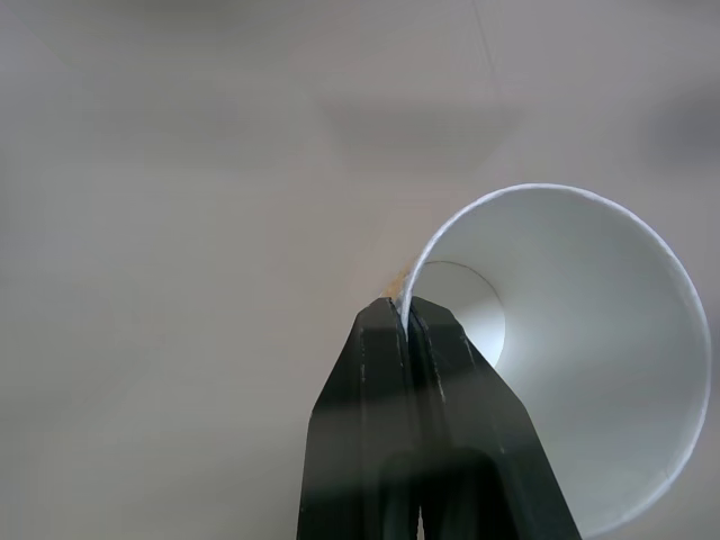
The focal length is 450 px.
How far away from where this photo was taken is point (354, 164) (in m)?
0.186

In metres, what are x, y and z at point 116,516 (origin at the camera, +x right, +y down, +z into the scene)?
(-0.073, 0.075, 0.134)

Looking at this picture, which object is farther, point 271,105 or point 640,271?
point 271,105

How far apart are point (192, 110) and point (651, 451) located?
169 mm

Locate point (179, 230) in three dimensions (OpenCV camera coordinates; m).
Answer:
(-0.062, -0.015, 0.157)

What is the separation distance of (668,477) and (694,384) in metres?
0.020

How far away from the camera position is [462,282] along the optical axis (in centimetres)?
16.0

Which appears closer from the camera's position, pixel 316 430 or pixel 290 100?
pixel 316 430

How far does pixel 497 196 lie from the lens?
86mm

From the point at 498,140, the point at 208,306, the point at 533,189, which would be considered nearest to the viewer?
the point at 533,189

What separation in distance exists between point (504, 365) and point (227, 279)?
4.11 inches

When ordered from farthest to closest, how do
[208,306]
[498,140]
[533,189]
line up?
[498,140], [208,306], [533,189]

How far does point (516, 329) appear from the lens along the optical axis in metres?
0.158

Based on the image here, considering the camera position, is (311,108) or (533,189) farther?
(311,108)

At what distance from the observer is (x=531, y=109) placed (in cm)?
23.0

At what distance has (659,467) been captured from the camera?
8.8 centimetres

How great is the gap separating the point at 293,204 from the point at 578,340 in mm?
111

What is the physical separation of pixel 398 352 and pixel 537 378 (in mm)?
90

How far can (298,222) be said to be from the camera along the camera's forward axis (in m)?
0.175

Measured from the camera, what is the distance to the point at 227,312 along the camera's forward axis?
0.159 m

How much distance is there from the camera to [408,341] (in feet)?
0.259

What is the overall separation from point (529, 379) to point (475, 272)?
0.041 m

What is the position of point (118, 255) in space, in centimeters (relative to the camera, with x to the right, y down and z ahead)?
(-8.0, -0.5, 14.9)
